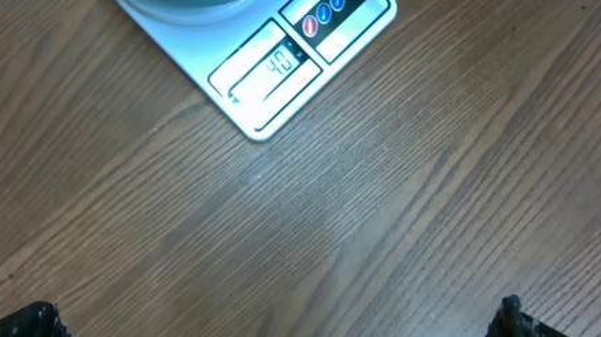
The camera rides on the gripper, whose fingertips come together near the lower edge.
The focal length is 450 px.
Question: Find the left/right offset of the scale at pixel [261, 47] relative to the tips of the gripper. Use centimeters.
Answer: 1.4 centimeters left.

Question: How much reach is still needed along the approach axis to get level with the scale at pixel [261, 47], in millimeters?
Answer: I'd say 264 millimeters.

